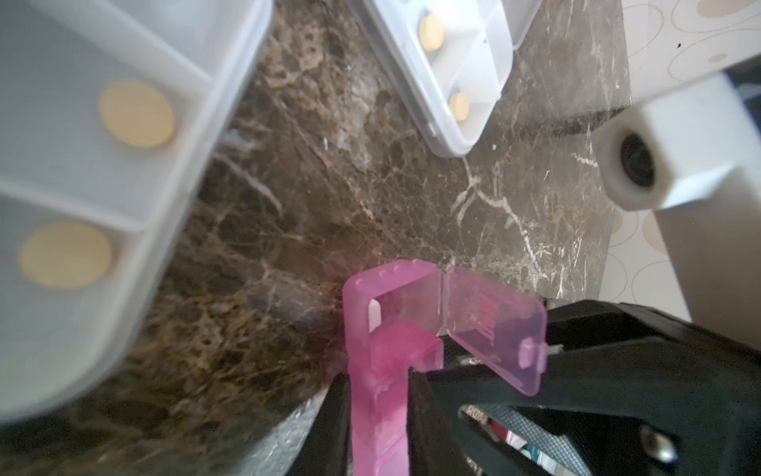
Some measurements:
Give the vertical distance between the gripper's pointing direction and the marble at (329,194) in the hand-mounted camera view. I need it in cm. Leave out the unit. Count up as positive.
+5.9
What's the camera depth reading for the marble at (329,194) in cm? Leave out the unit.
9.1
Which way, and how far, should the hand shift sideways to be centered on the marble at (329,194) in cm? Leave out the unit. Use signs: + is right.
-1.6
